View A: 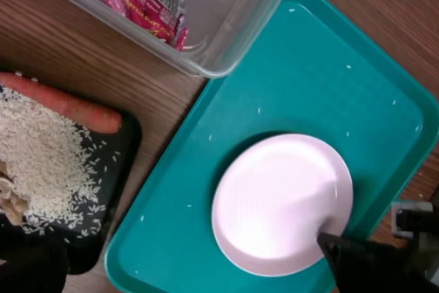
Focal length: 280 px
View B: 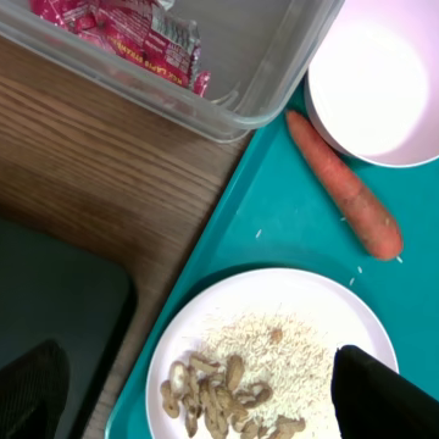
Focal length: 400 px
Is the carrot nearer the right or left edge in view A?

Left.

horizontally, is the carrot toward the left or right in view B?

Right.

